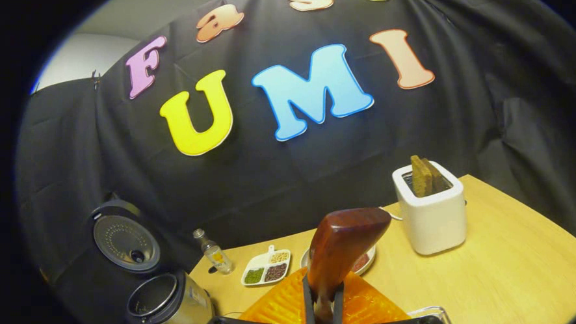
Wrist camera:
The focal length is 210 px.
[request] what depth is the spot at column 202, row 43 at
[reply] About 0.756 meters
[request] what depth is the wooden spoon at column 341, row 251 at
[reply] About 0.076 meters
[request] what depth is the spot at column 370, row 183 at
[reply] About 0.701 meters
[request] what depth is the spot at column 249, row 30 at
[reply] About 0.700 meters
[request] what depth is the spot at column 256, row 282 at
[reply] About 0.491 meters
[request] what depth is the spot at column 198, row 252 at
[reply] About 0.913 meters
